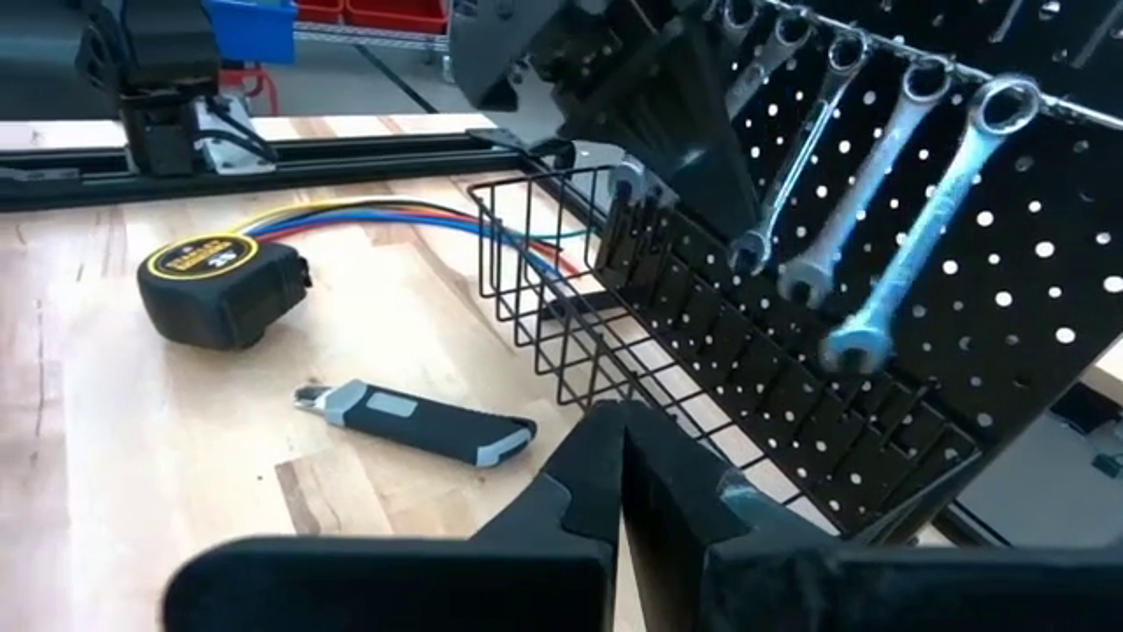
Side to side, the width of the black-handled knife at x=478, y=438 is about 3.0 cm.
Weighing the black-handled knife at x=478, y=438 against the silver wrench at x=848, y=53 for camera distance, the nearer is the silver wrench.
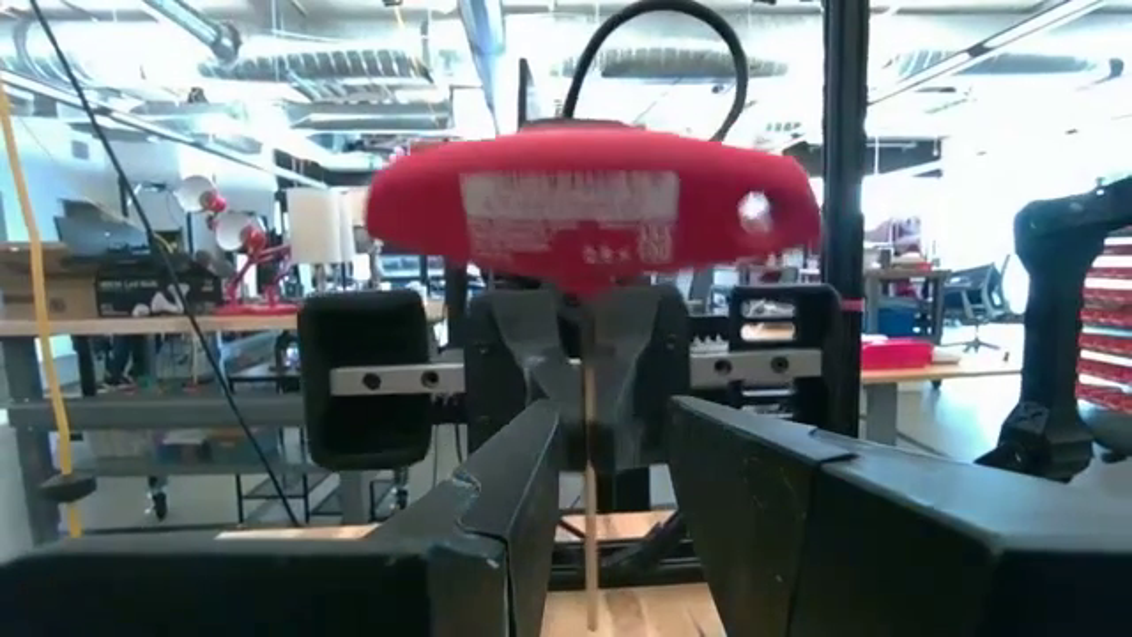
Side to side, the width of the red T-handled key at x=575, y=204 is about 2.9 cm.
